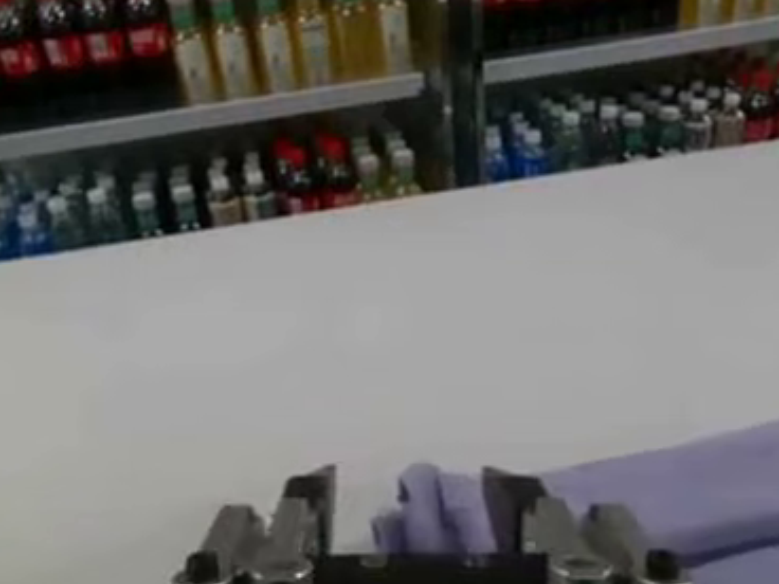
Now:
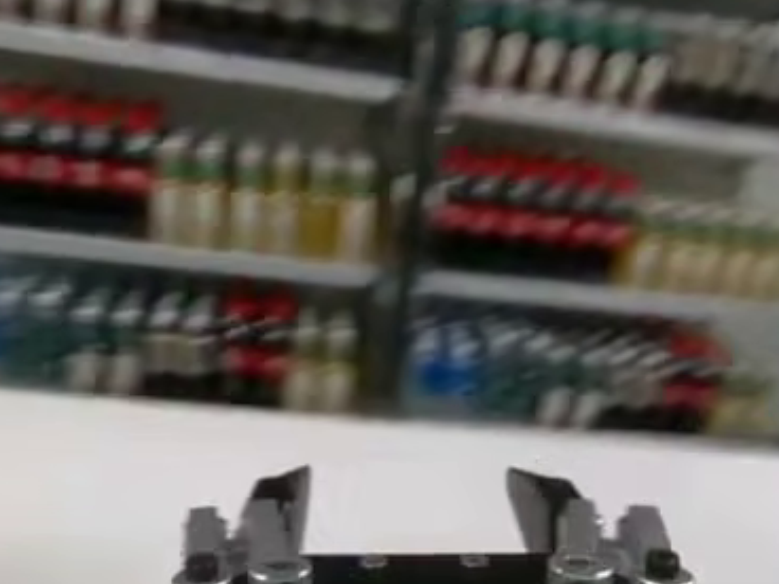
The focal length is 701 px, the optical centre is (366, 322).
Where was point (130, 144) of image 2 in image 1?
[131, 3]
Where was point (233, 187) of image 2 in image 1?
[254, 21]
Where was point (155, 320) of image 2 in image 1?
[210, 190]
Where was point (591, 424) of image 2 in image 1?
hidden
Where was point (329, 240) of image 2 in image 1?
[369, 53]
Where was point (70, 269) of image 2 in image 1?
[107, 163]
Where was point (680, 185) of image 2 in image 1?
out of view
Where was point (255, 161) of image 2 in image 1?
out of view
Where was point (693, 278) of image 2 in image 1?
out of view
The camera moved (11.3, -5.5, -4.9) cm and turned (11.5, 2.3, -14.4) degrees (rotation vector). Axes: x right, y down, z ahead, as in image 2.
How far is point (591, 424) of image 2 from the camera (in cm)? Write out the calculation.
Match in image 1: hidden, so can't triangulate
Depth ≈ 157.3 cm
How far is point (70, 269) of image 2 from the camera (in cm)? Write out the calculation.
Match in image 1: (107, 163)
Lens distortion: small
With the camera's turn undone = (107, 163) rotated by (-11.5, -2.3, 14.4) degrees = (114, 242)
Parallax in x = 114 - 70 = 44 px
Pixels from centre = 114 - 366 = -252 px
Depth = (focal length * move right - pixels from centre * move ahead) / parallax = (701 * 11.3 - (-252) * (-4.9)) / 44 = (7921.3 - 1234.8) / 44 = 6686.5 / 44 = 152.0 cm
